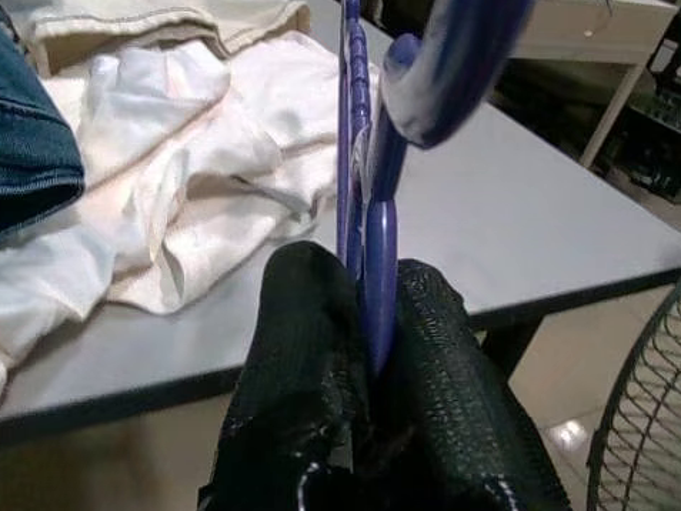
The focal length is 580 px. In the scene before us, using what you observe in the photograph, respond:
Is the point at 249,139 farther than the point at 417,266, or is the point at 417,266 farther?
the point at 249,139

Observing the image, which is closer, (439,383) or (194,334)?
(439,383)

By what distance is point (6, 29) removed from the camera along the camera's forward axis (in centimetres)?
31.8

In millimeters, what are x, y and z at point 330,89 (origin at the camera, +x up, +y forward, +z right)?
(100, 343, -6)

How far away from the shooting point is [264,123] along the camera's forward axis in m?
0.303

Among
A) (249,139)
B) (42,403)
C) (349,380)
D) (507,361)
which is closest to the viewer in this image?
(349,380)

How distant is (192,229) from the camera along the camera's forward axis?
254 mm

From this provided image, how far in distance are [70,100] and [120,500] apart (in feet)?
2.493

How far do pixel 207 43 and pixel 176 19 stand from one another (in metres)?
0.025

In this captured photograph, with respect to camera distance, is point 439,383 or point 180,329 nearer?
point 439,383

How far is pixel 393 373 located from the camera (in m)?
0.069

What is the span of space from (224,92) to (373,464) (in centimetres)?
27.5

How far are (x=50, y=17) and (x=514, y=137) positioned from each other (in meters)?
0.345

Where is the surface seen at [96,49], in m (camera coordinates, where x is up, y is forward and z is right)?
(0.113, 0.303, -0.134)

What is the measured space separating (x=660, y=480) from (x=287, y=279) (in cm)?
33.5

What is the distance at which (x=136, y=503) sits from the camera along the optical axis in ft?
2.835

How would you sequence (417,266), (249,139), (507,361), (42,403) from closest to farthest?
(417,266) < (42,403) < (249,139) < (507,361)

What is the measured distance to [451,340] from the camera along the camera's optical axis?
69 mm

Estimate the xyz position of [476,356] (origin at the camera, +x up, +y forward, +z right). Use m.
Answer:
(-0.012, 0.069, 0.016)

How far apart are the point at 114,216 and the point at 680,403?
0.994 feet

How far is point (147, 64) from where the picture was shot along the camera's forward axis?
0.921ft

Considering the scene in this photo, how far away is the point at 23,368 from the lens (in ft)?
0.622

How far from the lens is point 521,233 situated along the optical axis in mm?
347
